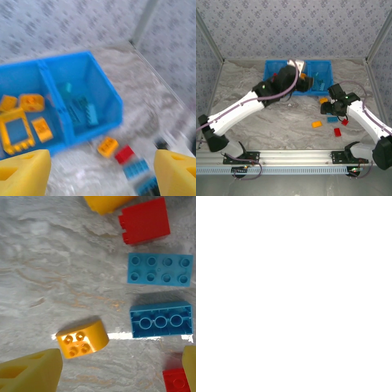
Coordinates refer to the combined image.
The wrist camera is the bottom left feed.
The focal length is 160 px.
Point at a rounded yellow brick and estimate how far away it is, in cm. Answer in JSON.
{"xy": [83, 339], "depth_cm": 18.7}
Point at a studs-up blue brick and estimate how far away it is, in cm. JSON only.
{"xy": [159, 269], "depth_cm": 15.9}
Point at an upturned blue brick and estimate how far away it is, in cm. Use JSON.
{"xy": [161, 319], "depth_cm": 17.3}
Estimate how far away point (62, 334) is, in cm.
19.5
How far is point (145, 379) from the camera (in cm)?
20.8
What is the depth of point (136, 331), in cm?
17.6
